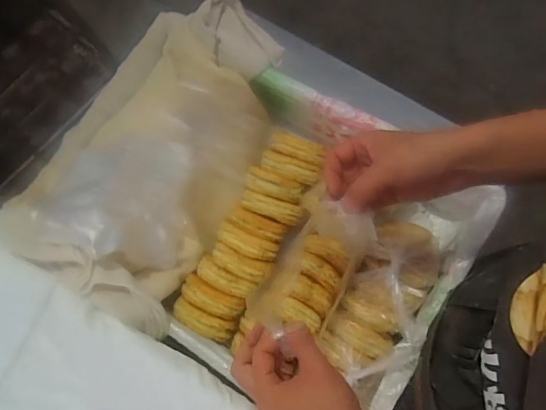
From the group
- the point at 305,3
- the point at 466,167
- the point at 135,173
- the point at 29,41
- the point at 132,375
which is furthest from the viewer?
the point at 305,3

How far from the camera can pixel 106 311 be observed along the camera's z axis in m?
0.55

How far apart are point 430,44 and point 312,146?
129.0cm

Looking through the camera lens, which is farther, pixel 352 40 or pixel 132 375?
pixel 352 40

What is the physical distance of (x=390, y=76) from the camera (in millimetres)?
1681

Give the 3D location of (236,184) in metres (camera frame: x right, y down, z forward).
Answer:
(-0.062, -0.035, 0.733)

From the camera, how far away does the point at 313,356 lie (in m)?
0.41

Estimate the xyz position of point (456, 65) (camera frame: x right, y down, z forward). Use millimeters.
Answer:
(726, -550, 1689)

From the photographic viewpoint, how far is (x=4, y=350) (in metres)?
0.62

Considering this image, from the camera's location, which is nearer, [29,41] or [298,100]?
[298,100]

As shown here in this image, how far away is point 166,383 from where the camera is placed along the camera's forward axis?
20.84 inches

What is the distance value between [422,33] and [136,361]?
163.2cm

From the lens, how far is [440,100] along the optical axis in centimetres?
168.7

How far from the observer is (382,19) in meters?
1.68

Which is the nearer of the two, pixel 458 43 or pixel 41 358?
pixel 41 358

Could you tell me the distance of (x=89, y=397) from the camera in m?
0.54

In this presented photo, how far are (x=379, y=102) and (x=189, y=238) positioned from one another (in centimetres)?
40.5

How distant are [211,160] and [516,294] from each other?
490 millimetres

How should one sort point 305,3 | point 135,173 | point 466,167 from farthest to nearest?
1. point 305,3
2. point 135,173
3. point 466,167

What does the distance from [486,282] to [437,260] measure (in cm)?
18.2

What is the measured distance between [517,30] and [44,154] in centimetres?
173.1

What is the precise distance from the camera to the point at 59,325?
22.38 inches

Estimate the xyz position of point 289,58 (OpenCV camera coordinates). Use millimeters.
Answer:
(29, -261, 766)
